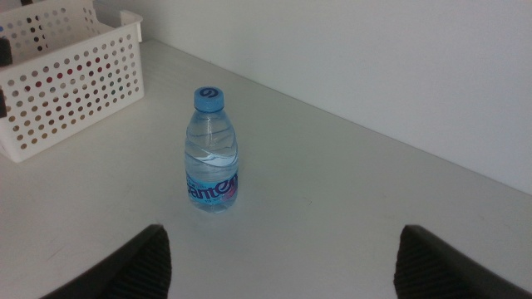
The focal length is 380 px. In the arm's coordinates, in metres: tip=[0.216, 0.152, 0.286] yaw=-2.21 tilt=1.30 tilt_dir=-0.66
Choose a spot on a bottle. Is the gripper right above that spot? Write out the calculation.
Bottle: at (212, 154)
Going straight down, the gripper lands: below the image
Offset right in the image ~ -0.057 m
Offset up in the image ~ 0.254 m
Image right, in the arm's axes = (cos(yaw), sin(yaw)) = (cos(-2.21), sin(-2.21)) = (-0.597, -0.803)
Image up, in the arm's axes = (-sin(yaw), cos(yaw)) = (0.803, -0.597)
Move = offset right * image right + offset up * image up = -0.057 * (-0.597, -0.803) + 0.254 * (0.803, -0.597) = (0.238, -0.106) m
Target = tip + move = (0.216, 0.152) + (0.238, -0.106) = (0.454, 0.046) m
Distance to move = sqrt(0.238**2 + (-0.106)**2) = 0.261 m
Lined up (within 0.02 m)? 0.261 >= 0.02, so no
